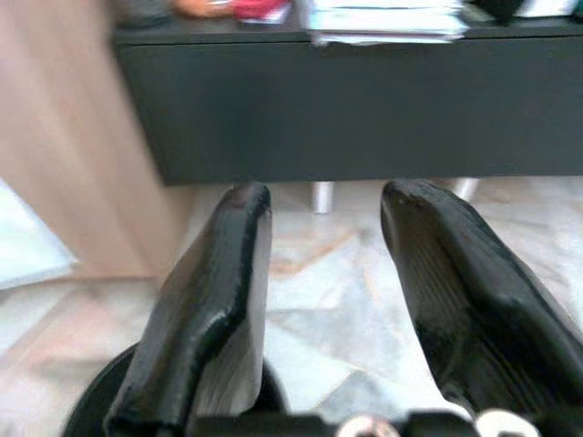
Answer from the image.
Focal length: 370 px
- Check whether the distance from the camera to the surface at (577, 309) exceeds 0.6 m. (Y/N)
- Y
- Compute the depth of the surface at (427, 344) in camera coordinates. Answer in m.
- around 0.077 m
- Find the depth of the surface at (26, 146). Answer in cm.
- around 54.5 cm
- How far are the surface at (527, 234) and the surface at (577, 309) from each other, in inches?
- around 8.1 in
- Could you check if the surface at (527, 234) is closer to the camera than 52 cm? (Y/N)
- N
